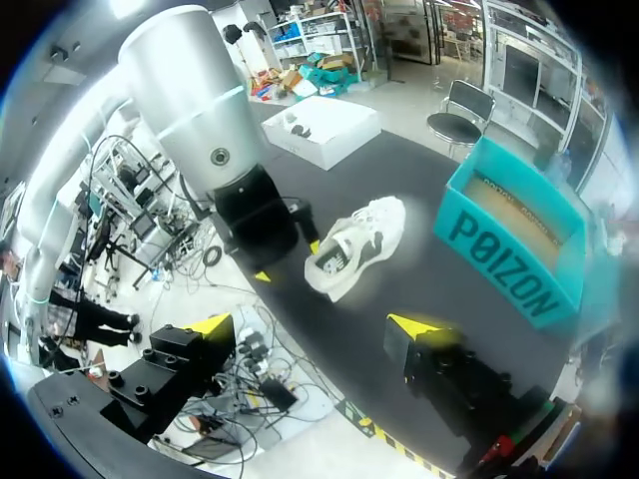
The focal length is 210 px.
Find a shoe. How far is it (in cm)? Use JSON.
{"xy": [358, 242], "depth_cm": 40.4}
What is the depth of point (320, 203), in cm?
58.4
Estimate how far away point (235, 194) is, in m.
0.205
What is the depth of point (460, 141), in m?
0.863
